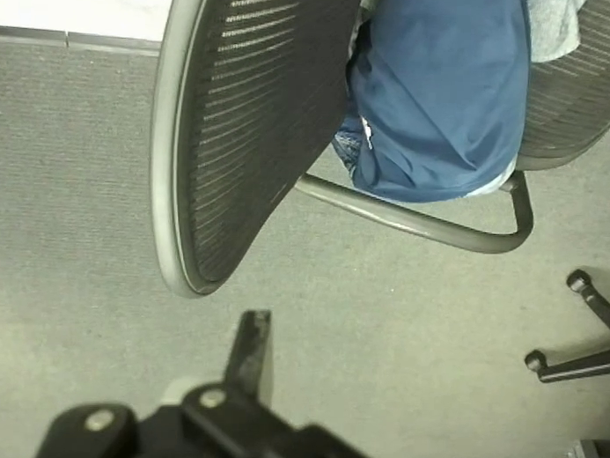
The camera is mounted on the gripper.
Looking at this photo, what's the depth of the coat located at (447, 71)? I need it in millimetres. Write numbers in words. Seven hundred seven millimetres
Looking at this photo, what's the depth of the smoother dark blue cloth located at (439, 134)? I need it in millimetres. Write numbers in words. Seven hundred fifty-one millimetres
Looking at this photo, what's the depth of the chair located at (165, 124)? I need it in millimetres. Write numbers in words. Three hundred seventy-seven millimetres
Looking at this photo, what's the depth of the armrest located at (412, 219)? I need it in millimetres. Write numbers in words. Eight hundred nineteen millimetres
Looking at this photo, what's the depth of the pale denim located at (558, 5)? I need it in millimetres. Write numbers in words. Seven hundred ninety-eight millimetres
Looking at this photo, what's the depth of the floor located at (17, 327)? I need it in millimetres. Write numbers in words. Two thousand fifteen millimetres
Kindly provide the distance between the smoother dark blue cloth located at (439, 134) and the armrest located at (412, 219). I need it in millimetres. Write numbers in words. One hundred twenty-one millimetres
